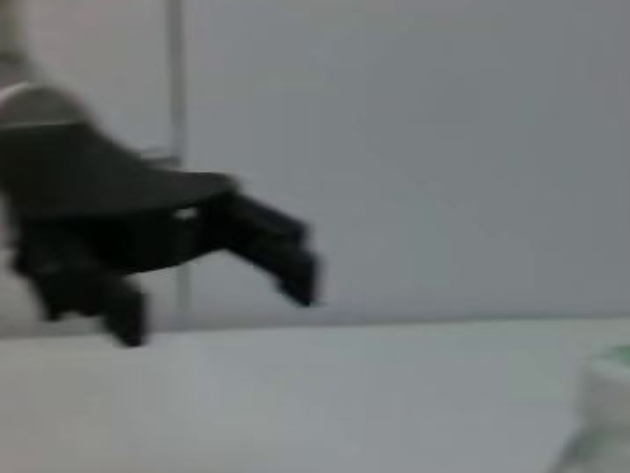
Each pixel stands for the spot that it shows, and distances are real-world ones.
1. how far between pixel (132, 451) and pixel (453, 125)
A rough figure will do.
36 centimeters.
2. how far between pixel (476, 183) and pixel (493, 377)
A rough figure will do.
17 centimeters.
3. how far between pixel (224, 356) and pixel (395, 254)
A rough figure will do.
17 centimeters.
